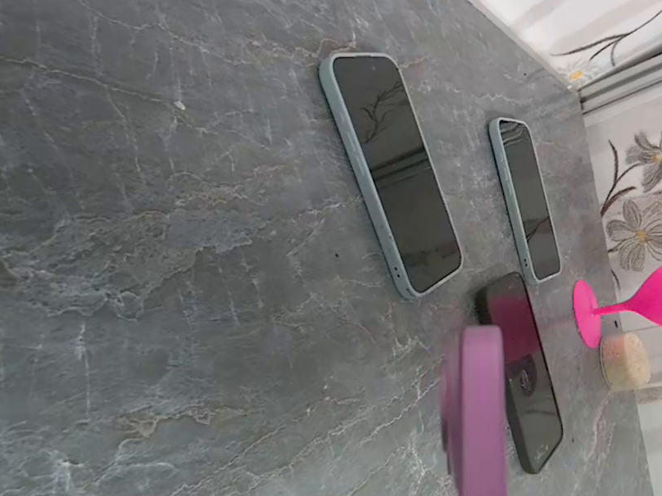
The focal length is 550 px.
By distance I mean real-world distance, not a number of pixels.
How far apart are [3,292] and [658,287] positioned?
0.514 meters

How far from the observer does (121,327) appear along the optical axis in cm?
23.9

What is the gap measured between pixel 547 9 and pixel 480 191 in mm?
301

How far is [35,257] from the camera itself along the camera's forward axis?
0.227 m

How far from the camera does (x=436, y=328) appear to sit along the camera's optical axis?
374mm

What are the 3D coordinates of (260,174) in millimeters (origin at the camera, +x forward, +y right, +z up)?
(304, -31, 34)

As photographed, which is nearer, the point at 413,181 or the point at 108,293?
the point at 108,293

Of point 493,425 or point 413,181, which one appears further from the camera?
point 413,181

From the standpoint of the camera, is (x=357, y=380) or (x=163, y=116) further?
(x=357, y=380)

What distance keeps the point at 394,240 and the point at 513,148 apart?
219 millimetres

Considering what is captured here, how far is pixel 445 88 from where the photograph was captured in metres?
0.460

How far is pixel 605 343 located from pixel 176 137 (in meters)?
0.506

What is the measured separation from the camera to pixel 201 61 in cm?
29.8

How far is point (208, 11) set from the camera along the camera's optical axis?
1.011 ft

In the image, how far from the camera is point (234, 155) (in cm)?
29.7

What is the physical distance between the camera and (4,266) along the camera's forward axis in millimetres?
221

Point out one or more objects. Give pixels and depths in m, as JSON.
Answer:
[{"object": "phone", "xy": [484, 467], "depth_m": 0.079}]

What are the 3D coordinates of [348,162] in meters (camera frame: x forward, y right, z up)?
(0.354, 0.015, 0.049)
